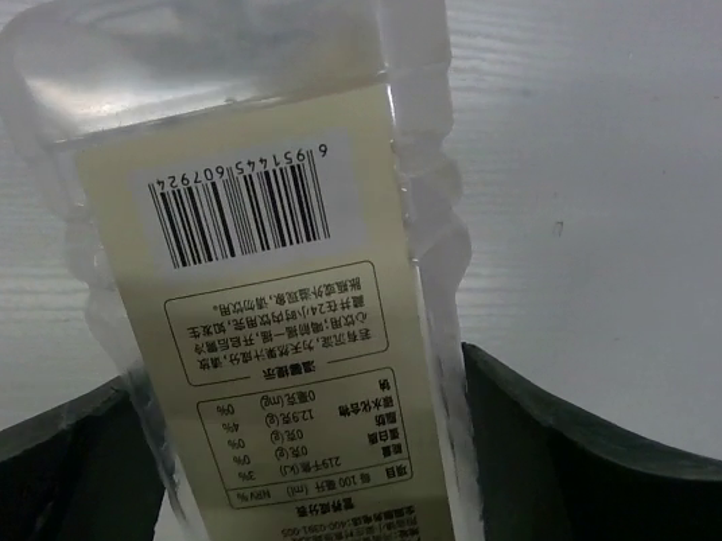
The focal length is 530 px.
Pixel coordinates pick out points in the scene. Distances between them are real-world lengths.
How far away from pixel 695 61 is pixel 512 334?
0.104 meters

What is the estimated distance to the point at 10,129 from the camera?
0.503ft

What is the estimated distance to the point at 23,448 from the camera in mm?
77

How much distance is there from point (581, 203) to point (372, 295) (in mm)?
111

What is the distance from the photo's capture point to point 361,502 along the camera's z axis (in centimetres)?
11.4

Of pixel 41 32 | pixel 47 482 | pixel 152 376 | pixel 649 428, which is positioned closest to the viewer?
pixel 47 482

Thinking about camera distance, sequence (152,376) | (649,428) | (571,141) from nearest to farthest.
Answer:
(152,376) < (571,141) < (649,428)

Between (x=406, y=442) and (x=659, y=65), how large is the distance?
144mm

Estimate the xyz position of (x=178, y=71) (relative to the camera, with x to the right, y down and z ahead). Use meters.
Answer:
(-0.053, -0.057, 0.154)

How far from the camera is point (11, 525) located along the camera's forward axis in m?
0.066

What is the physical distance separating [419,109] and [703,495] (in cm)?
13.9

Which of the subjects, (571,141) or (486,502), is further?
(571,141)

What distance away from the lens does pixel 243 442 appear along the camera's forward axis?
10.6 centimetres

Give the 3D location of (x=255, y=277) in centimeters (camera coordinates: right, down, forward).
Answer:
(-2.0, 0.1, 9.8)

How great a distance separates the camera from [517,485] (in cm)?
9.5

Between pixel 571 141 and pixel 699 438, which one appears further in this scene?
pixel 699 438

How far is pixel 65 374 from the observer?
177 millimetres

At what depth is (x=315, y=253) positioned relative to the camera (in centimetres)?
9.9

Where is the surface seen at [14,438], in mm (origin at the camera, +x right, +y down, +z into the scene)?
(-57, 27, 83)

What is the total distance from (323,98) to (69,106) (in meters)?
0.101

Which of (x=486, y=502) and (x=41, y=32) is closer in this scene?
(x=486, y=502)

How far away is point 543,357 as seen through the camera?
0.197 meters

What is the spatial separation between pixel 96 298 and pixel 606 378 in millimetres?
185
